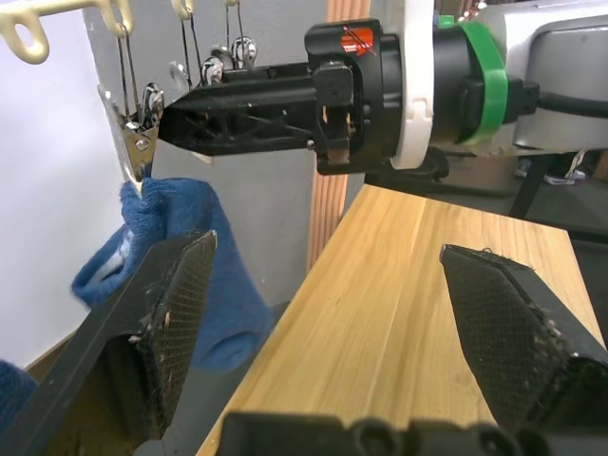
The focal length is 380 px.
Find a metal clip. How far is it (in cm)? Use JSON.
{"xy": [138, 125], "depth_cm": 14.5}
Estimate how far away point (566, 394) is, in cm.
6.3
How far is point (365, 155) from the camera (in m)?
0.156
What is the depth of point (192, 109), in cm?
14.6
